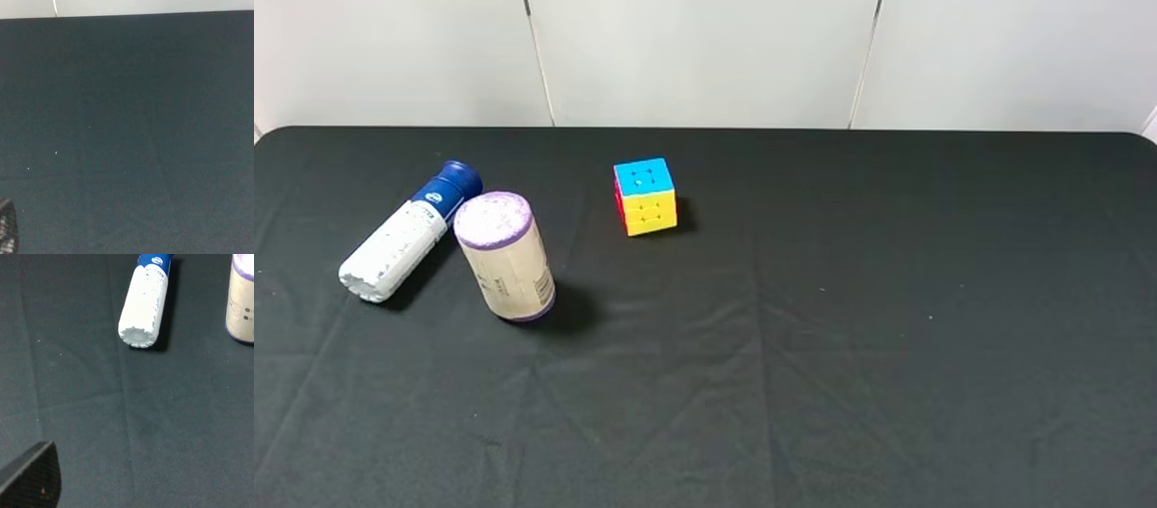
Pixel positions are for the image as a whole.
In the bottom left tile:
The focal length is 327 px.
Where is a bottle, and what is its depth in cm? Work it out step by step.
Location: (146, 300)
Edges: (127, 292), (165, 300)
Span in pixels = √((165 - 127)² + (300 - 292)²) = 39 px
Real span ≈ 5.0 cm
Depth = focal length · real span / span in pixels = 327 · 5.0 / 39 = 41.9 cm
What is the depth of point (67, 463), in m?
0.361
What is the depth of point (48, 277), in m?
0.521
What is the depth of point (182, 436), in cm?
36.9
